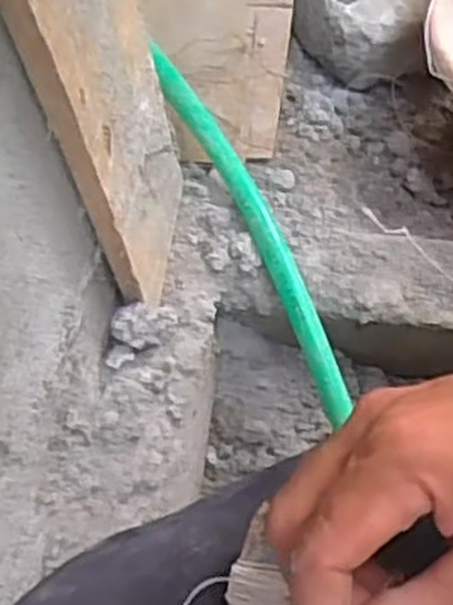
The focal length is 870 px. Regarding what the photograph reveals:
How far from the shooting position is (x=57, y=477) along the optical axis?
51.9 centimetres

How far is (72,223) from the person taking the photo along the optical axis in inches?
18.66

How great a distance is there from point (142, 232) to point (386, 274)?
19.5 cm

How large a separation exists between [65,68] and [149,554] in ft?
0.733

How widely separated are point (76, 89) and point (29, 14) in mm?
60

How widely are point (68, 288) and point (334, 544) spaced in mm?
252

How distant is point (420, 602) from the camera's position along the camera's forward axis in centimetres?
27.7

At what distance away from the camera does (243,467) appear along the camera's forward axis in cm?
67.8

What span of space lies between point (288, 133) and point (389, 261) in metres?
0.146

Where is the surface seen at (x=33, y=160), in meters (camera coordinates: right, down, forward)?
(-0.090, -0.067, 0.405)

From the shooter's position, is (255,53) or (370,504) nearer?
(370,504)

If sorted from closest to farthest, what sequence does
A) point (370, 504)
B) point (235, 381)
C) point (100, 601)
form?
point (370, 504) < point (100, 601) < point (235, 381)

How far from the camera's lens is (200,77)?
2.290 ft

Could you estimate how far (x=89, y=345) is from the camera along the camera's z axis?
54.3cm

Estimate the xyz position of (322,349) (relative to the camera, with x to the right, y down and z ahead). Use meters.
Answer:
(0.066, 0.032, 0.601)

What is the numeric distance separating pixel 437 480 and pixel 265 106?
46.8 cm

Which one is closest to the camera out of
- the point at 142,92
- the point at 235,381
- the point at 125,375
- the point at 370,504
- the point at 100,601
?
the point at 370,504

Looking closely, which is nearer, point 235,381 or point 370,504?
point 370,504

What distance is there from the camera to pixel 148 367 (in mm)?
570

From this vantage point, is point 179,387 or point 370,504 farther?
point 179,387

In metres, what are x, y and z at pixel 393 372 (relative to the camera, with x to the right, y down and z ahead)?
(0.140, 0.057, 0.729)

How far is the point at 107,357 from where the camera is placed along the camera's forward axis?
22.32 inches

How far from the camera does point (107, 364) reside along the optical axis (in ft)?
1.856
